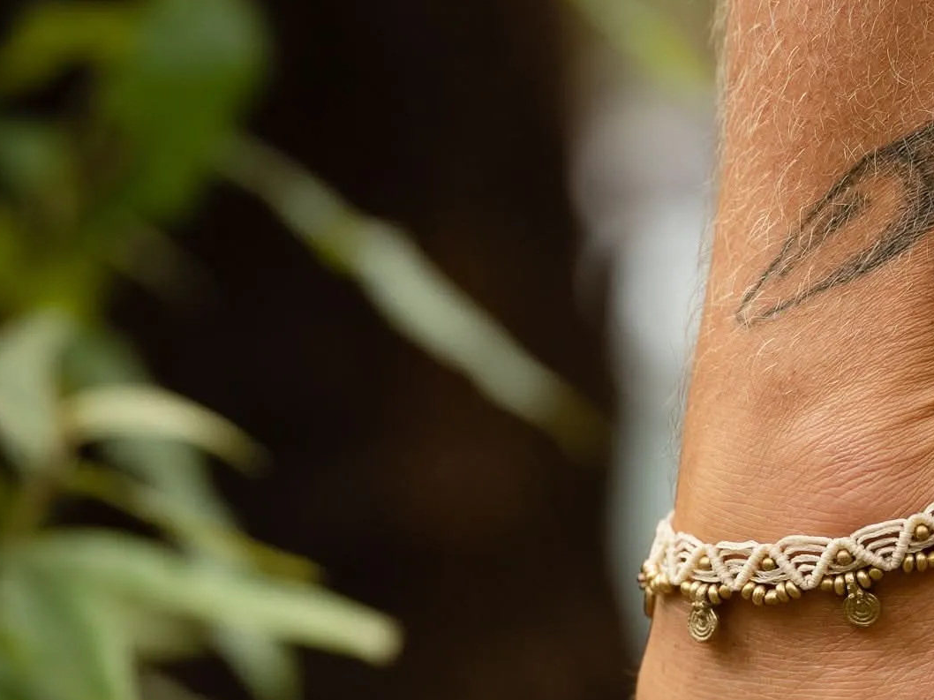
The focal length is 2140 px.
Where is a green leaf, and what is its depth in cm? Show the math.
Pixel: (210, 590)
Edge pixels: (11, 548), (396, 641)
Size in the image = sqrt((396 - 11)**2 + (641 - 548)**2) = 396 px
Physical size ~ 10.0 cm
Depth = focal length * physical size / size in the image = 2140 * 10.0 / 396 = 54.0 cm
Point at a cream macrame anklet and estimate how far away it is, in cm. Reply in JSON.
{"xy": [884, 542], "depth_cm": 40.6}
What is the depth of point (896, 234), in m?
0.413
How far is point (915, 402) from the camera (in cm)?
41.2
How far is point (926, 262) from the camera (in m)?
0.415
